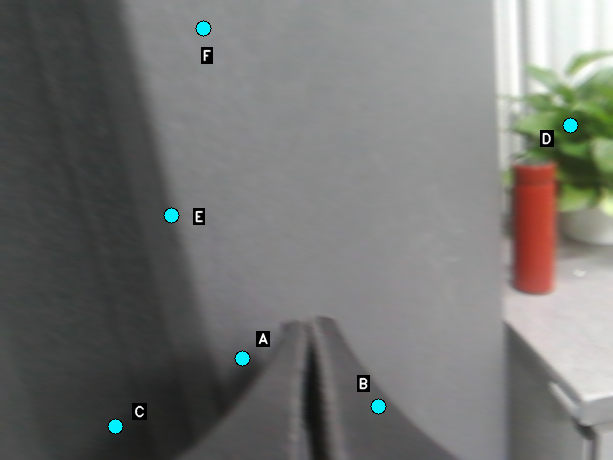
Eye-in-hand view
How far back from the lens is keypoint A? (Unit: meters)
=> 0.13 m
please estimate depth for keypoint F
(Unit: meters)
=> 0.11 m
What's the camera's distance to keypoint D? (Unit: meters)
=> 0.84 m
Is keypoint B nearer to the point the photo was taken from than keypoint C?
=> yes
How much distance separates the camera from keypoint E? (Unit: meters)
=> 0.11 m
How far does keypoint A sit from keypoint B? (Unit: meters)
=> 0.07 m
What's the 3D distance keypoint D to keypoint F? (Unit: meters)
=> 0.88 m
